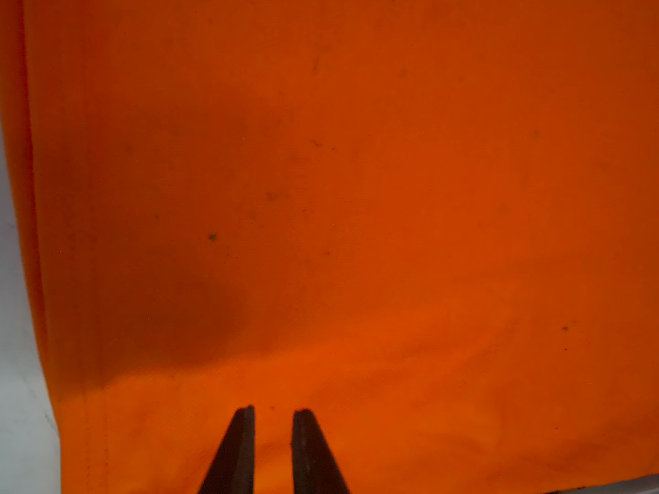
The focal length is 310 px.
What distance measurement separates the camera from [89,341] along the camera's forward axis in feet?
0.343

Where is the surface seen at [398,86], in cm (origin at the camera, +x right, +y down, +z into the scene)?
(2.4, -5.4, 11.8)

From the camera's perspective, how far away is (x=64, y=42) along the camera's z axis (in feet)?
0.275

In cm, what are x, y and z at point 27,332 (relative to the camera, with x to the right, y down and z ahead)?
(-11.4, 3.0, 9.8)

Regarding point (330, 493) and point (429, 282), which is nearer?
point (330, 493)

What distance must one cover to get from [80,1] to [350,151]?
97 mm

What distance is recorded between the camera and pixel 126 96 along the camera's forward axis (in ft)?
0.302

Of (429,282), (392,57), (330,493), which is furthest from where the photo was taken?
(429,282)

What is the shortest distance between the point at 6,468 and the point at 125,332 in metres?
0.078

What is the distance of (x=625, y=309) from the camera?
17.9 cm

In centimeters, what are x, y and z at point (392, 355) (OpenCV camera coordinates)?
(2.7, 4.6, 14.3)

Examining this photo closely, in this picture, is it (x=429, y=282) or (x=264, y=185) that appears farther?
(x=429, y=282)

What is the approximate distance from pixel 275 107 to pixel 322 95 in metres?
0.017

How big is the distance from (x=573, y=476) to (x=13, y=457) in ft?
0.909

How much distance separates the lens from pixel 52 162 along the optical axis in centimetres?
8.9

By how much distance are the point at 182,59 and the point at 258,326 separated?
94mm

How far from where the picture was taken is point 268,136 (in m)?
0.109

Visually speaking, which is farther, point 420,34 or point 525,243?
point 525,243

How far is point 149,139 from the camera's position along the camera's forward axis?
0.097 metres

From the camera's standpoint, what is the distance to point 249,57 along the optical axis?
0.333 ft

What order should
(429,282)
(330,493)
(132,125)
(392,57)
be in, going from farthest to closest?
1. (429,282)
2. (392,57)
3. (132,125)
4. (330,493)

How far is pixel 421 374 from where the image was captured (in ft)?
0.494
